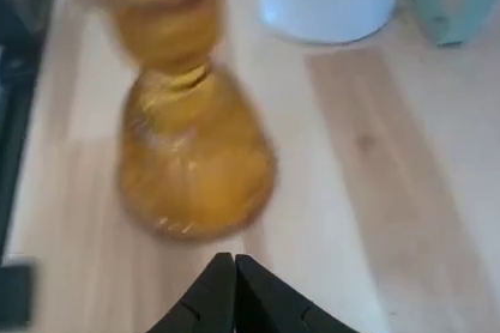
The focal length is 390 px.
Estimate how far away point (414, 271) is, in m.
0.139
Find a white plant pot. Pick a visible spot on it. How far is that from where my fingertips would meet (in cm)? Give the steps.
Where the fingertips would meet: pixel (236, 270), depth ≈ 10.9 cm
White plant pot: pixel (331, 14), depth ≈ 18.3 cm
Ahead = object depth − fingertip depth = 18.3 − 10.9 = 7.4 cm
Right of the fingertips ≈ 5.2 cm
Down from the fingertips ≈ -10.8 cm
Straight-line distance = √(ahead² + right² + down²) = √(7.4² + 5.2² + (-10.8)²) = 14.1 cm
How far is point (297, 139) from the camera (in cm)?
17.2
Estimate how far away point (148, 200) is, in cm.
15.1
